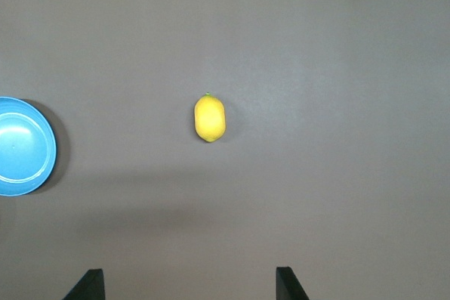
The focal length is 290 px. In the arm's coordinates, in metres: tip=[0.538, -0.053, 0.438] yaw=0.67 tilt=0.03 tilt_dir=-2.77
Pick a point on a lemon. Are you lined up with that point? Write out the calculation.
Lemon: at (210, 118)
Spot straight below the gripper: (209, 171)
Gap right in the image ≈ 0.004 m
Gap up in the image ≈ 0.105 m
Image right, in the arm's axes = (cos(yaw), sin(yaw)) = (cos(0.67), sin(0.67)) = (0.784, 0.621)
Image up, in the arm's axes = (-sin(yaw), cos(yaw)) = (-0.621, 0.784)
Move = gap right * image right + gap up * image up = 0.004 * (0.784, 0.621) + 0.105 * (-0.621, 0.784) = (-0.062, 0.085) m
Target = tip + move = (0.538, -0.053) + (-0.062, 0.085) = (0.476, 0.032) m
Distance to move = sqrt((-0.062)^2 + 0.085^2) = 0.105 m
Lined up (within 0.02 m)? 0.105 >= 0.02, so no
